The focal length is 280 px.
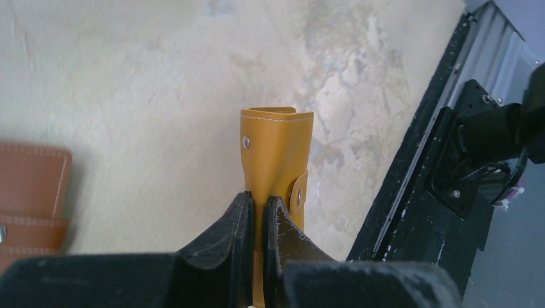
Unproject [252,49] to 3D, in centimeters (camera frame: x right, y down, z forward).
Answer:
(-2.3, -10.3, 27.1)

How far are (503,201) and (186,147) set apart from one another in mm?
409

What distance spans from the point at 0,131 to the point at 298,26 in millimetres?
269

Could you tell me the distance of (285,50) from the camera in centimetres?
28.7

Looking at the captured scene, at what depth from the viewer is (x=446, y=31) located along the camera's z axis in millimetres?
416

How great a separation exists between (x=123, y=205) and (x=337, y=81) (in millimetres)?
239

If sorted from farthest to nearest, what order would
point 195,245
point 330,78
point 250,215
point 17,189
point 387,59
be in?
point 387,59 > point 330,78 > point 17,189 > point 250,215 > point 195,245

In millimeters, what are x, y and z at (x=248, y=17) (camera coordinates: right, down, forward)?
(-28, -139, 278)

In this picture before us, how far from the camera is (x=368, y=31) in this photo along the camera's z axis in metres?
0.345

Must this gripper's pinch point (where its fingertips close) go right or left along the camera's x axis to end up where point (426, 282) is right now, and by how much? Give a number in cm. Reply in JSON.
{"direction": "right", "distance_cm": 2.5}

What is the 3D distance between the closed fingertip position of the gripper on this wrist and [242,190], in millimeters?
92

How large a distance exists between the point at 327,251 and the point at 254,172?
160mm

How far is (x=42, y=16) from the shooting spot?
205mm

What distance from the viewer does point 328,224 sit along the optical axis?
264 millimetres

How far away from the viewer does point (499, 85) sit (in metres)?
0.433

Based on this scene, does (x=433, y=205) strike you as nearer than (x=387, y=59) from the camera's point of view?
Yes

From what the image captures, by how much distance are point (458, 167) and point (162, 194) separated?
0.334 metres

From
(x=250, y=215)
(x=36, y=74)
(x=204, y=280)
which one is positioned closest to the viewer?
(x=204, y=280)

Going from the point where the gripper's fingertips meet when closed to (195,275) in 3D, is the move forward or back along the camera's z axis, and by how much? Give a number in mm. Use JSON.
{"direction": "back", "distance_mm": 109}

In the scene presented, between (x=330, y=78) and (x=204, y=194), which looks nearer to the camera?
(x=204, y=194)

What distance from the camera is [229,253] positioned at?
0.238ft

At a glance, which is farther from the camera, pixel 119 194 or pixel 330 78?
pixel 330 78

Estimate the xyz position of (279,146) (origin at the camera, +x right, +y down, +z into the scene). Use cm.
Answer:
(0.1, -0.4, 13.0)

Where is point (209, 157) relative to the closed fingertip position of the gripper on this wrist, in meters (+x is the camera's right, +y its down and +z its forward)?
(-0.049, -0.023, 0.083)

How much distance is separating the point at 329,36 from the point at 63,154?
277mm

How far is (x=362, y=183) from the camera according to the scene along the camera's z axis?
291 millimetres

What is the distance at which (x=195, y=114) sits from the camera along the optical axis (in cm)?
23.5
